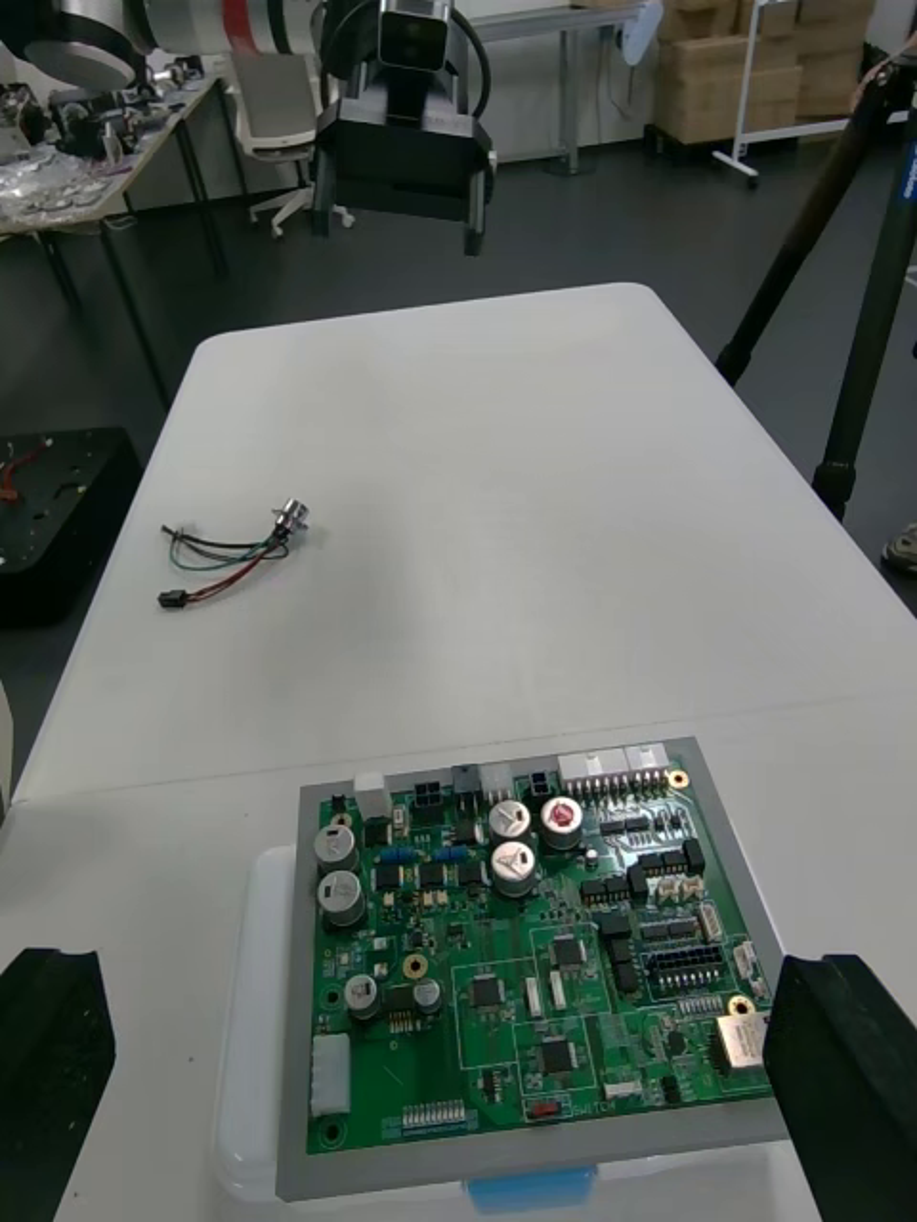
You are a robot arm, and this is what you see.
Estimate the board at pixel <635, 961>'s real width, not how big it looks in the image. Use cm. No need to be exact. Number only. 17
What distance is the board at pixel <635, 961> from the camera at? Use cm. No need to be exact. Number only. 29
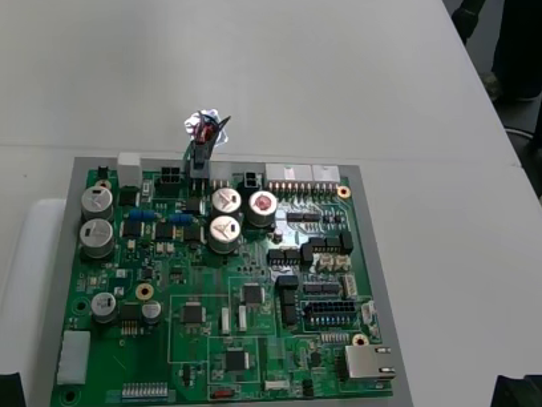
What distance is the board at pixel <300, 302> from the camera at? Use cm. No need to be exact. Number only. 30
